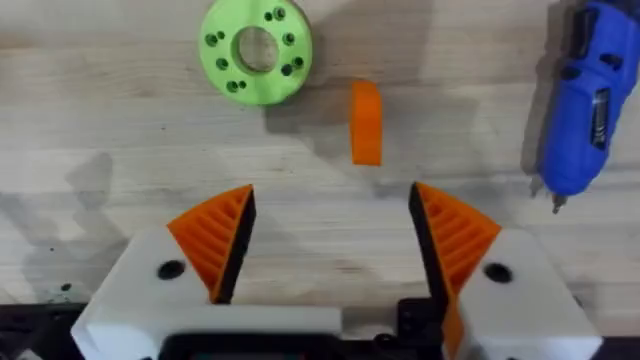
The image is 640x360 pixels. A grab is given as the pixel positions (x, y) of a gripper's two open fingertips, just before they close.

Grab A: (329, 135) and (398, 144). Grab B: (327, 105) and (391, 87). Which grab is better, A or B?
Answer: A

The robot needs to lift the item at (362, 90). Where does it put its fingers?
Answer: [[339, 122], [393, 125]]

